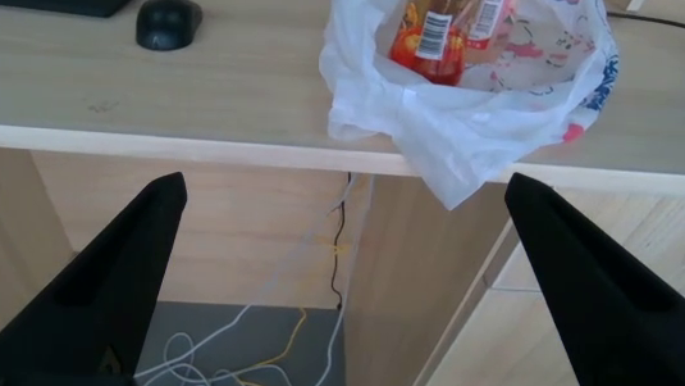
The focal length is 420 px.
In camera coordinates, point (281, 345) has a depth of 111.2 cm.
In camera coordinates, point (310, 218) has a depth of 96.4 cm.
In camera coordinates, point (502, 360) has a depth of 50.8 cm.
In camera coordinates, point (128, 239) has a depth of 9.4 cm.
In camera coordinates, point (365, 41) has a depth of 30.0 cm.
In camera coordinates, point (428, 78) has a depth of 34.4 cm.
